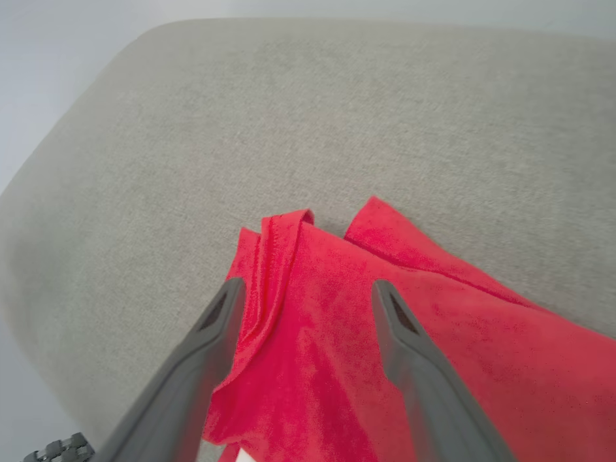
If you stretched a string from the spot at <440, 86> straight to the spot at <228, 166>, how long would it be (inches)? 7.6 in or so.
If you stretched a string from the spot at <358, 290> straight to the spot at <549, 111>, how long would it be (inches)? 7.7 in or so.
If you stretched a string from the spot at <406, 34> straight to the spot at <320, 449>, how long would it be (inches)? 13.9 in or so.
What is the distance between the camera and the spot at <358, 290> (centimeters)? Looks like 15.6 cm.
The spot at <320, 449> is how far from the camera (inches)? Roughly 5.9 in from the viewpoint.
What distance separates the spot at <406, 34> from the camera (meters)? It's about 0.319 m away.
